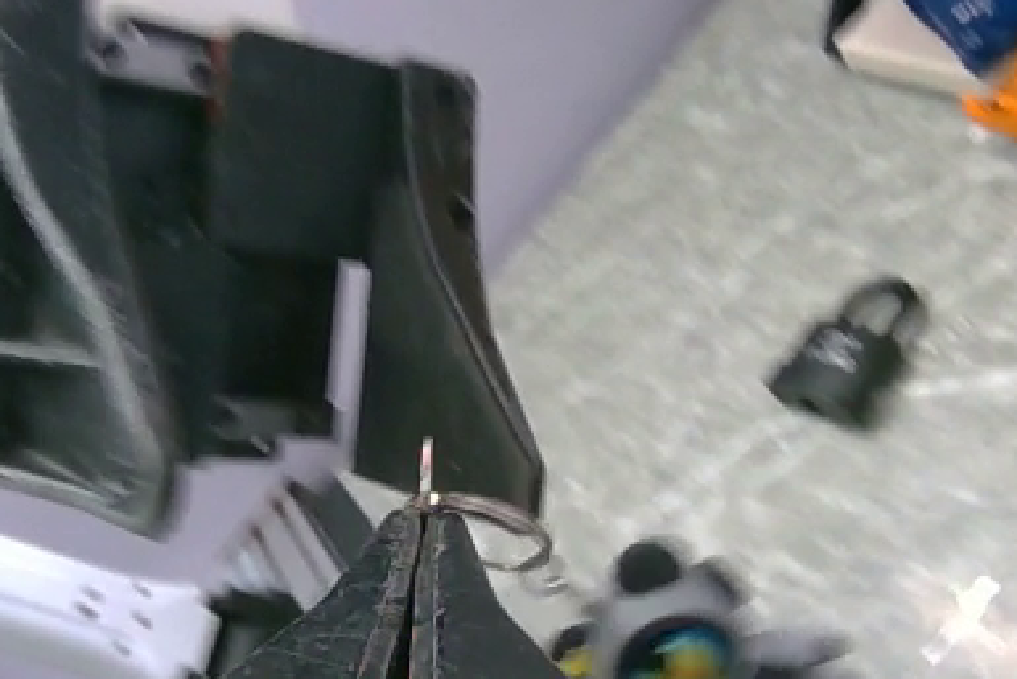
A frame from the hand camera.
The padlock near (851, 355): how wide?
48 mm.
Please estimate the real-world length of the padlock near (851, 355), taking its longest visible dimension.
89 mm.
How much distance separates the camera from the padlock near (851, 355)?
545 mm.
